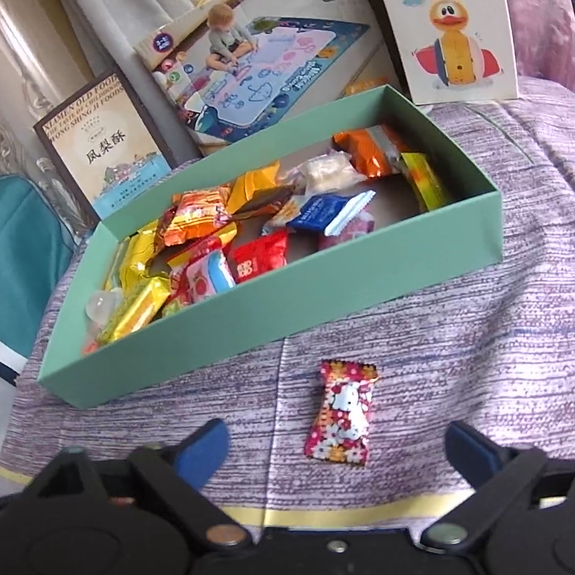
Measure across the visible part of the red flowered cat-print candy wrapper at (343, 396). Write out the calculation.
Actual span: about 5.8 cm
Opposite edges: (334, 463), (348, 361)
Span in pixels = sqrt((348 - 334)^2 + (463 - 361)^2) = 103 px
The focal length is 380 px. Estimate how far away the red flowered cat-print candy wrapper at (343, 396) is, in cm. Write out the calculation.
Distance = focal length * actual span / span in pixels = 380 * 5.8 / 103 = 21.4 cm
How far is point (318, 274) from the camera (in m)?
0.216
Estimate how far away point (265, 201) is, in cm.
31.8
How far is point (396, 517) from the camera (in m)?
0.163
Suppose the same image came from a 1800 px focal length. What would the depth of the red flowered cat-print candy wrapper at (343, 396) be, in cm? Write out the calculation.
Distance = focal length * actual span / span in pixels = 1800 * 5.8 / 103 = 101.4 cm
